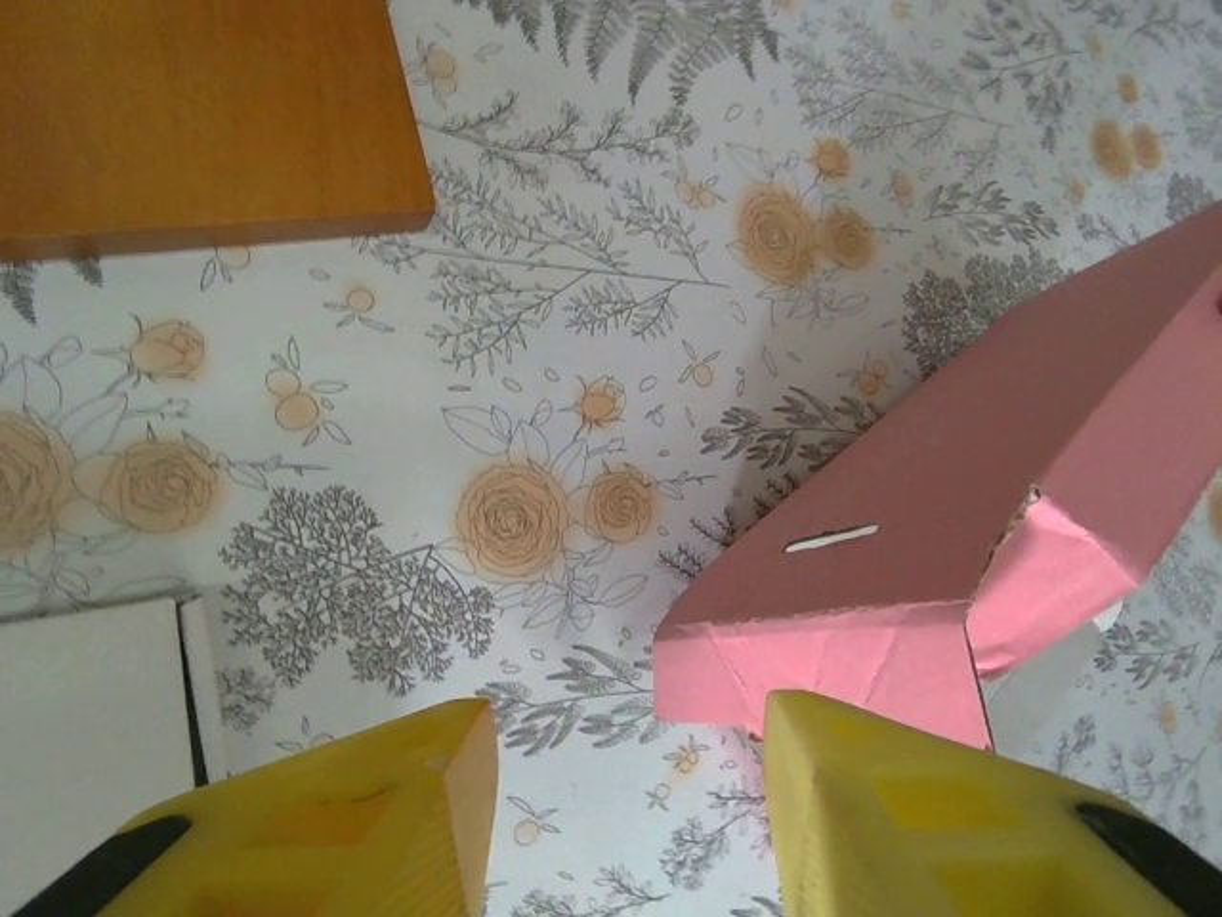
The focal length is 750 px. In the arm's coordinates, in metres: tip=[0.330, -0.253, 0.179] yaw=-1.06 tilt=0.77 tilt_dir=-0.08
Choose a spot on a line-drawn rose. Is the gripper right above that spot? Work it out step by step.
Line-drawn rose: at (35, 457)
Where the gripper would land: (388, 648)
Offset right in the image ≈ -0.095 m
Offset up in the image ≈ 0.055 m
Image right, in the arm's axes = (cos(yaw), sin(yaw)) = (cos(-1.06), sin(-1.06)) = (0.489, -0.872)
Image up, in the arm's axes = (-sin(yaw), cos(yaw)) = (0.872, 0.489)
Move = offset right × image right + offset up × image up = -0.095 × (0.489, -0.872) + 0.055 × (0.872, 0.489) = (0.002, 0.110) m
Goal = tip + move = (0.330, -0.253) + (0.002, 0.110) = (0.332, -0.143) m
Length of the move = √(0.002² + 0.110²) = 0.110 m
Lined up (within 0.02 m)? 0.110 ≥ 0.02, so no
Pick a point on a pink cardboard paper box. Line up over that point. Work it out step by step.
Pink cardboard paper box: at (1079, 405)
Where the gripper would land: (388, 648)
Offset right in the image ≈ 0.124 m
Offset up in the image ≈ 0.057 m
Image right, in the arm's axes = (cos(yaw), sin(yaw)) = (cos(-1.06), sin(-1.06)) = (0.489, -0.872)
Image up, in the arm's axes = (-sin(yaw), cos(yaw)) = (0.872, 0.489)
Move = offset right × image right + offset up × image up = 0.124 × (0.489, -0.872) + 0.057 × (0.872, 0.489) = (0.110, -0.080) m
Goal = tip + move = (0.330, -0.253) + (0.110, -0.080) = (0.440, -0.333) m
Length of the move = √(0.110² + (-0.080)²) = 0.136 m
Lined up already (within 0.02 m)? 0.136 ≥ 0.02, so no
